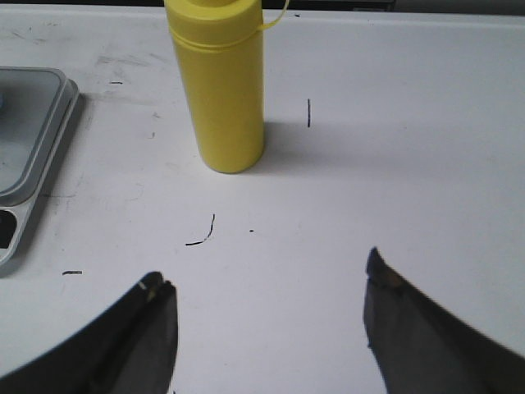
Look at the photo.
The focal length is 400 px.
If the gripper were to line up with the scale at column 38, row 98, would it shift left or right? left
Along the approach axis only, how far from the fingertips to the scale in inches? 11.2 in
My camera shows the scale; should I move up or down in this frame to point straight at it? up
